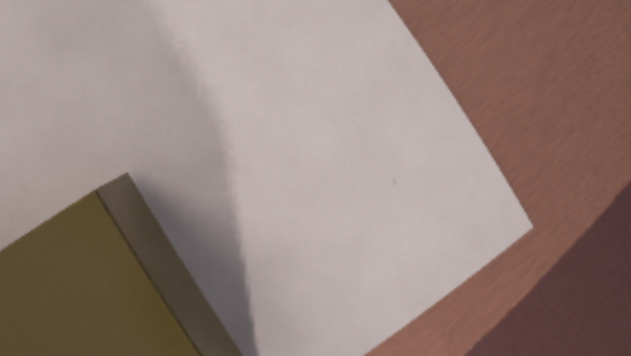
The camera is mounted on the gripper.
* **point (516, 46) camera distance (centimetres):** 25
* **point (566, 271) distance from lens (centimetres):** 116
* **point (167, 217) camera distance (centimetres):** 23
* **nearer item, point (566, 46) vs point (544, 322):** point (566, 46)
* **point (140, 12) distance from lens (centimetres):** 22
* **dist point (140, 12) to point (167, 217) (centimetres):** 8
